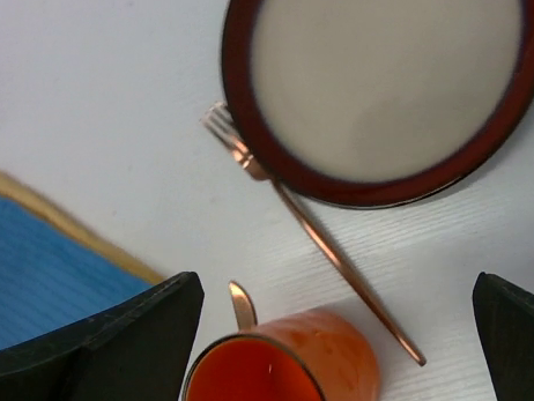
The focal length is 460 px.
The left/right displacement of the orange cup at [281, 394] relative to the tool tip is 0.036 m to the left.
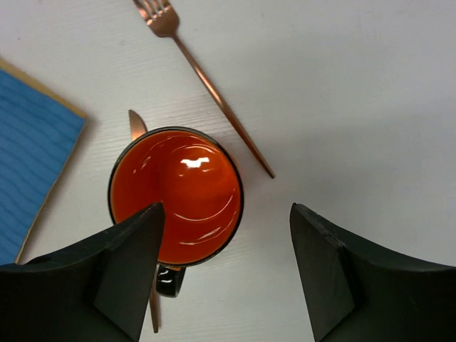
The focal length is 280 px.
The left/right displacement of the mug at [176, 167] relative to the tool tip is 0.045 m to the left.
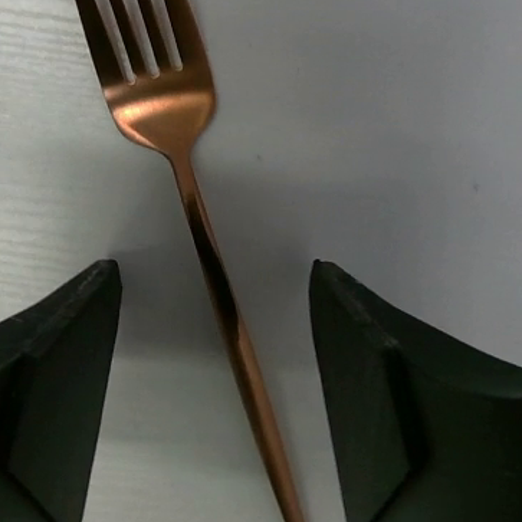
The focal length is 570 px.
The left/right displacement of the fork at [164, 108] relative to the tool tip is 0.012 m to the left.
